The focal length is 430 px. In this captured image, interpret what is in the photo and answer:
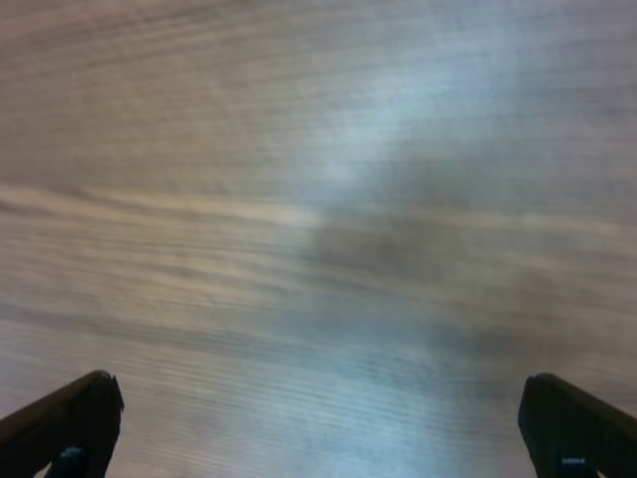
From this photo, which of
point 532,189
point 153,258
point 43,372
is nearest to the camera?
point 532,189

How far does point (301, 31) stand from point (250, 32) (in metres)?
0.025

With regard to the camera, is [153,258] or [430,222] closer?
[430,222]

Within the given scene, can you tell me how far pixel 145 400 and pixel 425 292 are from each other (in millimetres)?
169

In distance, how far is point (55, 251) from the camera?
0.788ft

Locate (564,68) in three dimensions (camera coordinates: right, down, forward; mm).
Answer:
(99, -69, 172)

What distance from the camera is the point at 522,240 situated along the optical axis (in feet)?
0.612

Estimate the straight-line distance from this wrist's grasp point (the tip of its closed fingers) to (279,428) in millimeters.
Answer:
151

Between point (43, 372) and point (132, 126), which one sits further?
point (43, 372)

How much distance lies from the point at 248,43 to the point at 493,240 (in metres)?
0.142

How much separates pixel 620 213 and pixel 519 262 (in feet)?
0.144

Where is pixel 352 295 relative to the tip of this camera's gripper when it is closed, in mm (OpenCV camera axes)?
(16, -7, 112)

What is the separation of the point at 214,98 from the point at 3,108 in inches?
4.88

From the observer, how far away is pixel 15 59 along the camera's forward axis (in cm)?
22.5

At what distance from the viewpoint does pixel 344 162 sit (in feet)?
0.647

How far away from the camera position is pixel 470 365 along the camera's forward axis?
0.660 ft

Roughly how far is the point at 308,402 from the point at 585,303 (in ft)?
0.456

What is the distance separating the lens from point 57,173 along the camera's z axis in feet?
0.758

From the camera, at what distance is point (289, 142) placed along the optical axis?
0.201 metres

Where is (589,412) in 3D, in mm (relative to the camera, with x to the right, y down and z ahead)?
(46, 29, 72)

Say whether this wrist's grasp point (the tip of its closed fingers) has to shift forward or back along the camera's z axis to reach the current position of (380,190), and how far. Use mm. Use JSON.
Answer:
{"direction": "forward", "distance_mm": 101}

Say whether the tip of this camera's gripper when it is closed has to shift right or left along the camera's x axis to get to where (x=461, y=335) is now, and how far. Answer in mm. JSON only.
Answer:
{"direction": "right", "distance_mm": 66}

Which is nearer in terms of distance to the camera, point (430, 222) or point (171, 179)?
point (430, 222)

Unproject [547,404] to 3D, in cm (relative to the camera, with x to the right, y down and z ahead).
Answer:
(4.6, 3.3, 8.5)

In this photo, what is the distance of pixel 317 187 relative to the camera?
0.662 feet

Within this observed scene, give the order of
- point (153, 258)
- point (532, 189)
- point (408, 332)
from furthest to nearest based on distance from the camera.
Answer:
point (153, 258) → point (408, 332) → point (532, 189)

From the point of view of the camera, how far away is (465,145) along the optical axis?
0.185 metres
